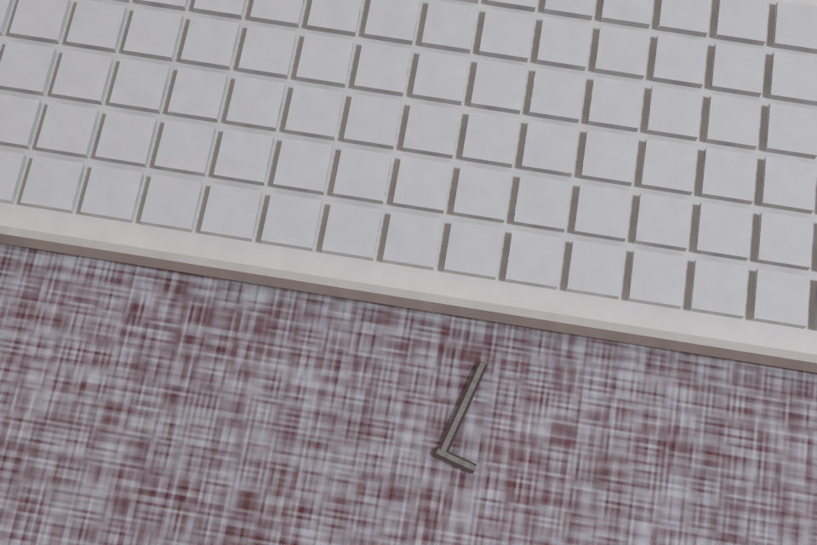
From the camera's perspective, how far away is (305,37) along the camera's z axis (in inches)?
15.75

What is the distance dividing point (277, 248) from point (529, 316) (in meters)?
0.080

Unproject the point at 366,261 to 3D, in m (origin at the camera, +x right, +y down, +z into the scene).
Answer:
(-0.013, -0.003, 0.379)

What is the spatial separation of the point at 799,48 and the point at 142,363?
23.5 cm

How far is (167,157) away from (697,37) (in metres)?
0.177

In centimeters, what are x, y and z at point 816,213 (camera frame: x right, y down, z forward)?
(12.8, -1.9, 38.6)

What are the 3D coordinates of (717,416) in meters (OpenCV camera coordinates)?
(0.096, 0.045, 0.379)

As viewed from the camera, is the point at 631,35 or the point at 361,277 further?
the point at 631,35

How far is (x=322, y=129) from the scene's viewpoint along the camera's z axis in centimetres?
39.0

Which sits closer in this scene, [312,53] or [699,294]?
[699,294]

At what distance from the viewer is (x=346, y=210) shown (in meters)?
0.381

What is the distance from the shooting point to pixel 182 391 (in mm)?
379

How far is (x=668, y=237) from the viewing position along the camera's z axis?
0.379 meters

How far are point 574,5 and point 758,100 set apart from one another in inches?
2.66

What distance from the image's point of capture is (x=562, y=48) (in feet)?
1.312

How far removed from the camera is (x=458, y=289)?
376mm

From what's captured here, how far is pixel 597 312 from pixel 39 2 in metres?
0.208

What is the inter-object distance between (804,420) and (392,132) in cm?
15.6

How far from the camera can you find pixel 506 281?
37.7 centimetres

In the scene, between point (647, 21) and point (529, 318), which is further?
point (647, 21)

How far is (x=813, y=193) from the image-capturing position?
1.262 feet
